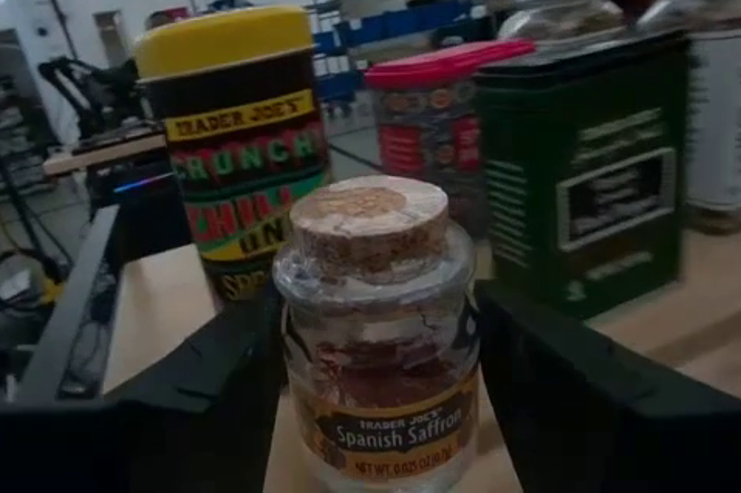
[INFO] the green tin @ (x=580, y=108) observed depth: 13.7 centimeters
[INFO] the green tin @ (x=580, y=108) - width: 6.2 centimeters
